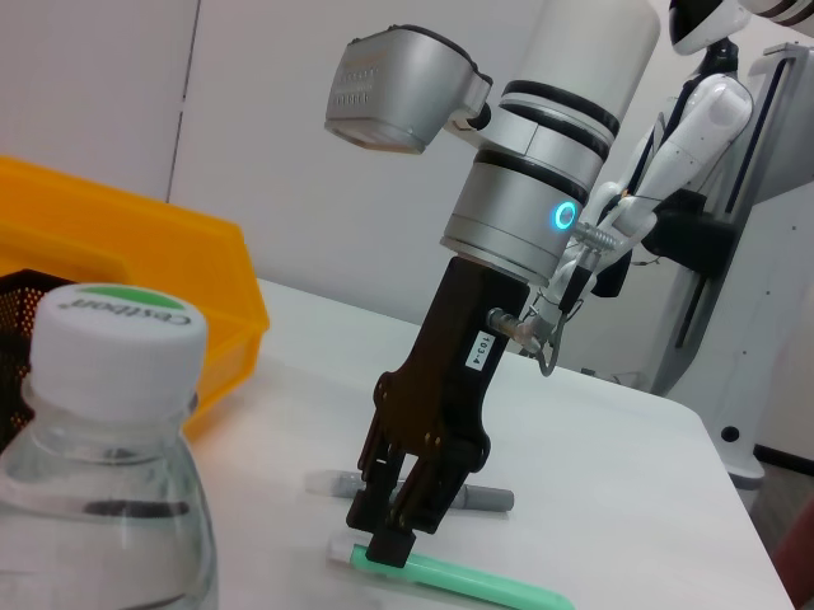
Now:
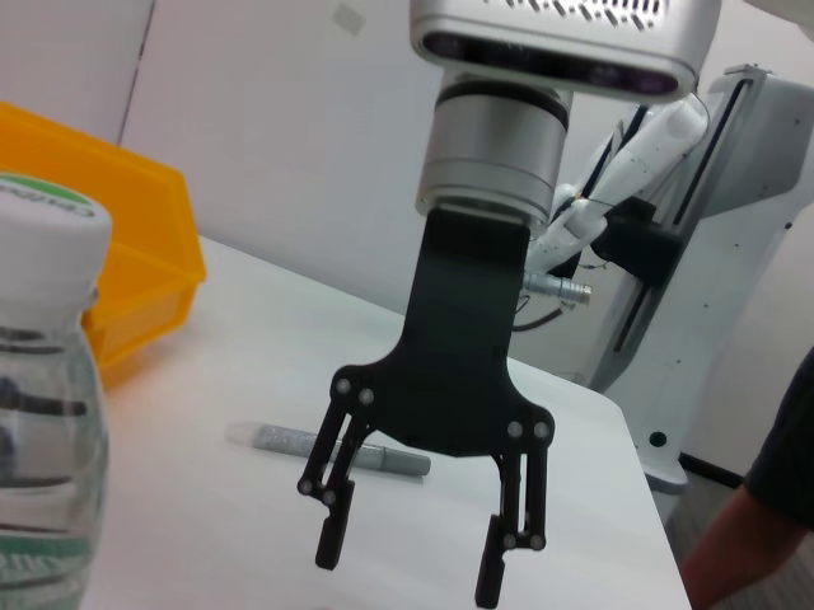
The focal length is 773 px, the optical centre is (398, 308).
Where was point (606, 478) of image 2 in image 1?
[694, 494]
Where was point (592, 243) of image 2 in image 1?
[642, 240]
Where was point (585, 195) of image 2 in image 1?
[631, 192]
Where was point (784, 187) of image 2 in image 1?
out of view
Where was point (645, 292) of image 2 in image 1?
[703, 285]
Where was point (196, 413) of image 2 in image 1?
[273, 465]
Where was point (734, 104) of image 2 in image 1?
[777, 85]
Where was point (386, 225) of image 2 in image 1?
[437, 249]
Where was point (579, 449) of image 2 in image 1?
[662, 464]
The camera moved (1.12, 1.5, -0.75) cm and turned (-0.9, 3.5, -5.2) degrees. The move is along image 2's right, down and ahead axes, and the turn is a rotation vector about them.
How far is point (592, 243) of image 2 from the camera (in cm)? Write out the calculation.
Match in image 1: (642, 240)
Lens distortion: small
With the camera's turn undone = (642, 240) rotated by (0.9, -3.5, 5.2) degrees = (597, 249)
Disparity in y = 249 - 243 = 6 px, too small to triangulate
Depth by eye ≈ 202.8 cm
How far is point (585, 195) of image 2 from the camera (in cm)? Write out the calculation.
Match in image 1: (631, 192)
Lens distortion: small
With the camera's turn undone = (631, 192) rotated by (0.9, -3.5, 5.2) degrees = (591, 201)
Disparity in x = 591 - 585 = 6 px, too small to triangulate
Depth by eye ≈ 201.6 cm
